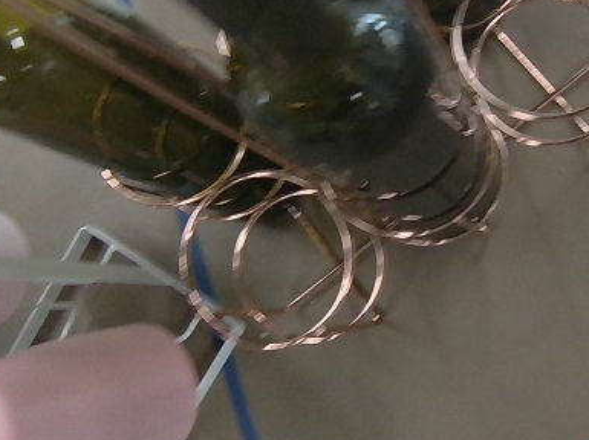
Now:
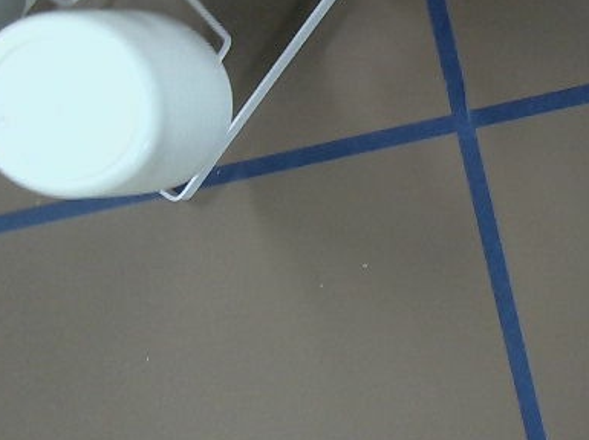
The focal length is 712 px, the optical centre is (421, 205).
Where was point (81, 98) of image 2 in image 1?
out of view
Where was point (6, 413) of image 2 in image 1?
out of view
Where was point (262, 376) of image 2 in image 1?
out of view
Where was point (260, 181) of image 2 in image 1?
out of view
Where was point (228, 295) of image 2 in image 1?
out of view
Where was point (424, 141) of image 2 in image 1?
out of view
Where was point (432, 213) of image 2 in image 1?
out of view
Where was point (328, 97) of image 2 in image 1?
out of view
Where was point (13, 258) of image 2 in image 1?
out of view
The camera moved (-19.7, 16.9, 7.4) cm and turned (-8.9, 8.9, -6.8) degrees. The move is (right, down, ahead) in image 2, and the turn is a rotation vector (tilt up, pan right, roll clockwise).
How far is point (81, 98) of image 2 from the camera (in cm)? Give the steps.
In image 1: out of view, so can't triangulate
Estimated depth ~ 21.7 cm
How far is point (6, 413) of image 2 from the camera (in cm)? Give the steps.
In image 1: out of view, so can't triangulate
Estimated depth ~ 38.3 cm
